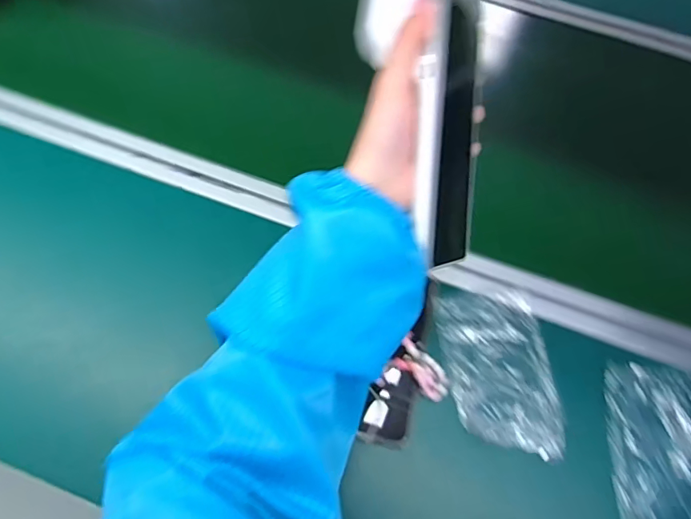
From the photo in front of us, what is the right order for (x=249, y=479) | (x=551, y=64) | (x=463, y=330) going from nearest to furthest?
(x=249, y=479), (x=463, y=330), (x=551, y=64)

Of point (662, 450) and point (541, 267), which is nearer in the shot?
point (662, 450)

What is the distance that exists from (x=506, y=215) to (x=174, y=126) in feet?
2.590

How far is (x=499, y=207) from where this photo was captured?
1.174m

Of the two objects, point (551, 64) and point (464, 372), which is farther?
point (551, 64)

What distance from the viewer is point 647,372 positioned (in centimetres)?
44.4

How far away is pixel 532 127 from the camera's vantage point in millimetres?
1057

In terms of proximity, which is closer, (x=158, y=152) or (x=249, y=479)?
(x=249, y=479)

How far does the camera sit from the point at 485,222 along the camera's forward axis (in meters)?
1.203

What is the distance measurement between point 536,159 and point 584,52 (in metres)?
0.254

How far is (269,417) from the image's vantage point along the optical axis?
0.868ft

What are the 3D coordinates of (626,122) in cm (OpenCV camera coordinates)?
(54.3, -26.3, 89.5)

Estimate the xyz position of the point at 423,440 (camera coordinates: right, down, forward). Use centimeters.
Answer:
(7.1, 16.4, 42.4)

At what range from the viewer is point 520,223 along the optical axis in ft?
3.804

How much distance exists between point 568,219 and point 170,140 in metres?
0.865

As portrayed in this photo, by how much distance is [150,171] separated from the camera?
1.792ft

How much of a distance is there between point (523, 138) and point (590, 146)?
0.501 ft

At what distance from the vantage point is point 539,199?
1114mm

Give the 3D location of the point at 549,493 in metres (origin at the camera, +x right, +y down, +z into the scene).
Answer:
(0.179, 0.205, 0.406)

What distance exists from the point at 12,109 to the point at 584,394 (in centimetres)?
70.0

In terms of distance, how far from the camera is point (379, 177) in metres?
0.287

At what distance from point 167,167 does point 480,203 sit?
2.765 feet

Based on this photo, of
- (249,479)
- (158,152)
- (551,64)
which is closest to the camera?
(249,479)
